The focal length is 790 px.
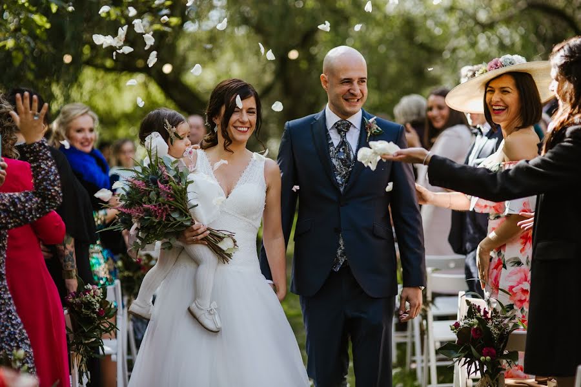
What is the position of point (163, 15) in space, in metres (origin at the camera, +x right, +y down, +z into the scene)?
(-1.21, -1.69, 7.50)

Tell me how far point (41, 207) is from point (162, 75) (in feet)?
33.8

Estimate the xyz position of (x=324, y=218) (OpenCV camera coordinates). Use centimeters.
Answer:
(20, 15, 456)

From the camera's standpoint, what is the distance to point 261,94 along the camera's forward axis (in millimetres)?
15070

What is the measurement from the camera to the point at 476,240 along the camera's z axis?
5.74m

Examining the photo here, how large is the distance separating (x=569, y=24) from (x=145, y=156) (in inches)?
368

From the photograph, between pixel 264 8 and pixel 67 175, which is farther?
pixel 264 8

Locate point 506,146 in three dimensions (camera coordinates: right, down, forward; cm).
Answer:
(129, -28, 472)

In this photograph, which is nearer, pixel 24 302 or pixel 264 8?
pixel 24 302

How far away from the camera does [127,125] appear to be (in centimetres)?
1872

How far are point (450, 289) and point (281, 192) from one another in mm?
1932

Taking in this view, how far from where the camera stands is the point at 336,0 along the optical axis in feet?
44.4

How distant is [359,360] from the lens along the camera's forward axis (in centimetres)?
454

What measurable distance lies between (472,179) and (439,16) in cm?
1176

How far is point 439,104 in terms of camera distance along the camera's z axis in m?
7.66

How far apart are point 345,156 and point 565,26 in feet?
28.2

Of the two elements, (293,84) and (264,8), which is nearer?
(264,8)

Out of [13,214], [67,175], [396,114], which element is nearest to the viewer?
[13,214]

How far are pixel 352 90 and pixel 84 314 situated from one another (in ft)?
6.83

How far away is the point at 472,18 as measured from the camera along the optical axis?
43.1 feet

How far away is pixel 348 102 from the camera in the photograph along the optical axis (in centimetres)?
459

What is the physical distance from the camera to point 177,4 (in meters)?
9.66

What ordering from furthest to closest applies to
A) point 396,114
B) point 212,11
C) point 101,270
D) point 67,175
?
point 212,11 > point 396,114 > point 101,270 > point 67,175
